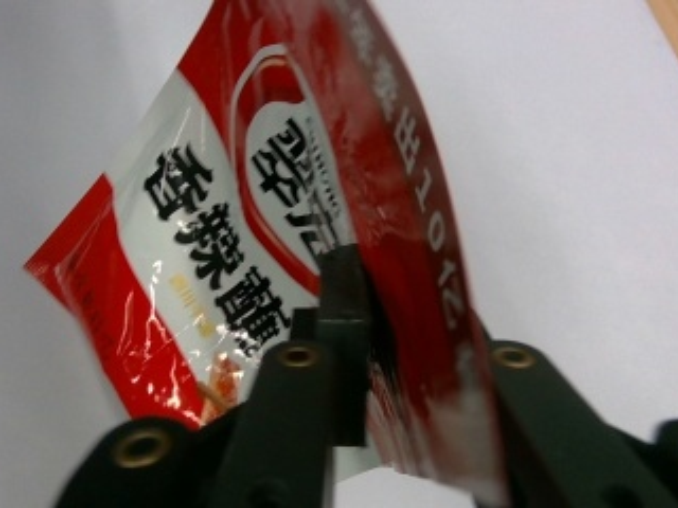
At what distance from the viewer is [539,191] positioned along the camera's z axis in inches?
11.59

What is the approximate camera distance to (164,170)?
175 millimetres

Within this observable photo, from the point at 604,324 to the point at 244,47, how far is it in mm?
254

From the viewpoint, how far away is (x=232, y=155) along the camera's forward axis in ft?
0.515

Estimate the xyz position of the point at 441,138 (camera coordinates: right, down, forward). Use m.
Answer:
(0.065, -0.074, 0.292)

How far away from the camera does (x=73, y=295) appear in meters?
0.202

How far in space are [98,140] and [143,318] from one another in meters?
0.116

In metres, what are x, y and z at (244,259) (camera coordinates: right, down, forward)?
(-0.034, 0.002, 0.165)

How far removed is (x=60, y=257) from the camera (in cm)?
20.6

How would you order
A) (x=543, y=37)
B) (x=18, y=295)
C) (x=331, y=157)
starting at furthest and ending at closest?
1. (x=543, y=37)
2. (x=18, y=295)
3. (x=331, y=157)

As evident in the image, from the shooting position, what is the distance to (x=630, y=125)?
33.0 centimetres

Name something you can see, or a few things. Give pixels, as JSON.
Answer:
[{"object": "red film", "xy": [401, 244]}]

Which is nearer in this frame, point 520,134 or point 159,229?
point 159,229

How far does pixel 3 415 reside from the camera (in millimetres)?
197

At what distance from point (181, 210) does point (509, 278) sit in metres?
0.189

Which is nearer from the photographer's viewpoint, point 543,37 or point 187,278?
point 187,278

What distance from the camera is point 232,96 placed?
148 millimetres

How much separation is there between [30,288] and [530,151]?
11.75 inches
